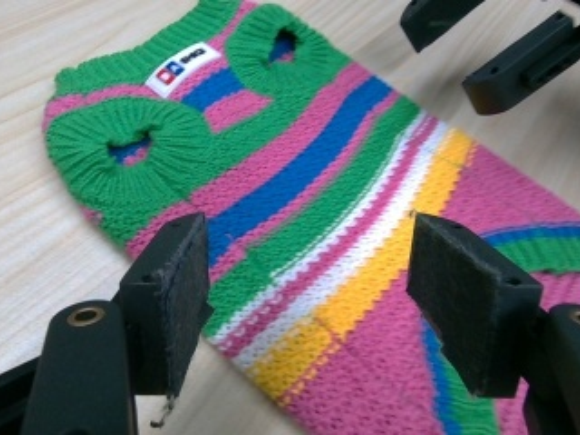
Input: Depth estimate for the spot at pixel (x=428, y=367), please.
Output: approx. 14.3 cm
Input: What's the distance from my viewpoint to the spot at pixel (x=283, y=415)?
Output: approx. 13.1 cm
Input: What depth would a depth sensor at the camera report for the spot at pixel (x=294, y=414)?
Output: approx. 12.8 cm
